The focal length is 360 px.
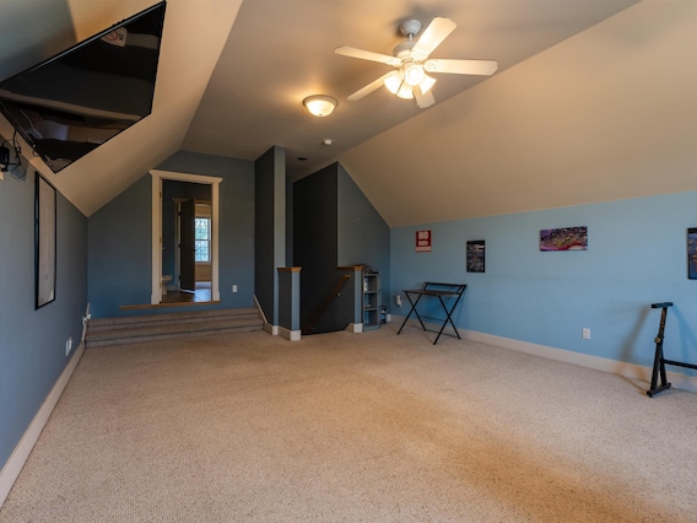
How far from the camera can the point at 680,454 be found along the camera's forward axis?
2.03 meters

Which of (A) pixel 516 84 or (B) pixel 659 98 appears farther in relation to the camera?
(A) pixel 516 84

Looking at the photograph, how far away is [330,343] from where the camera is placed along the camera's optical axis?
4693 millimetres

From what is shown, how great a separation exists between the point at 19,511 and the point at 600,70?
4375 millimetres

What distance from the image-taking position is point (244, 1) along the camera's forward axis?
2.25 metres

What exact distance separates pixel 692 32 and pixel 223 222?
558cm

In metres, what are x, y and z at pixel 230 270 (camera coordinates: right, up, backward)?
(-1.93, -0.15, -5.81)

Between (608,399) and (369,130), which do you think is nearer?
(608,399)

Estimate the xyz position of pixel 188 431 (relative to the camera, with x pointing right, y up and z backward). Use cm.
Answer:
(-103, -109, -230)

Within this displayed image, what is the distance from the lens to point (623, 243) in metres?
3.43

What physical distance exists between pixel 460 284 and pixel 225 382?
3405mm

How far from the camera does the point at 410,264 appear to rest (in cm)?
596

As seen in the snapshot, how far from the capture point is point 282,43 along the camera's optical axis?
2.70m

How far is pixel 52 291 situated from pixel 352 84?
303 centimetres

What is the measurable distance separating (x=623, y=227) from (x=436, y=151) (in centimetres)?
211

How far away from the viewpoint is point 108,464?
193 cm

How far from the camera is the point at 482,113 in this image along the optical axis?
3.58 metres

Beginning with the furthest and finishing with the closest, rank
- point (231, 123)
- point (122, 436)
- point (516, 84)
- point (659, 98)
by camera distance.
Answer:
point (231, 123)
point (516, 84)
point (659, 98)
point (122, 436)

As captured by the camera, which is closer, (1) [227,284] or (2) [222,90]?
(2) [222,90]

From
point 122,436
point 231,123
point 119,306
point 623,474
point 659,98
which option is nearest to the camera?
point 623,474

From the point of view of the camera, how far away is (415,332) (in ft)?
17.6

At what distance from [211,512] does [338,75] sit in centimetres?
321

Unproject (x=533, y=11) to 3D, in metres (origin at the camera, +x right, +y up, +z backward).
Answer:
(1.21, 1.64, -2.33)
